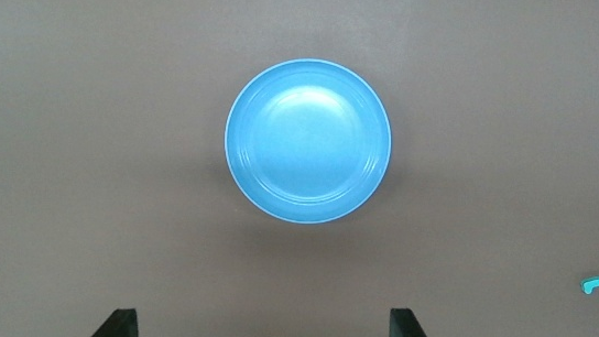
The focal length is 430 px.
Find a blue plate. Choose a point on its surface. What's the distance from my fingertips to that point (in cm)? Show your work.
Where the fingertips would meet: pixel (265, 318), depth ~ 16.4 cm
Blue plate: pixel (306, 132), depth ~ 52.7 cm
Forward = object depth - fingertip depth = 52.7 - 16.4 = 36.3 cm
Right of the fingertips ~ 2.8 cm
Down from the fingertips ~ -9.2 cm
Straight-line distance = sqrt(forward**2 + right**2 + down**2) = sqrt(36.3**2 + 2.8**2 + (-9.2)**2) = 37.6 cm
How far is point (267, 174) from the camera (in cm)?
53.5
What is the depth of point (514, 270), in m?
0.54
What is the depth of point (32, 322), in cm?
60.0
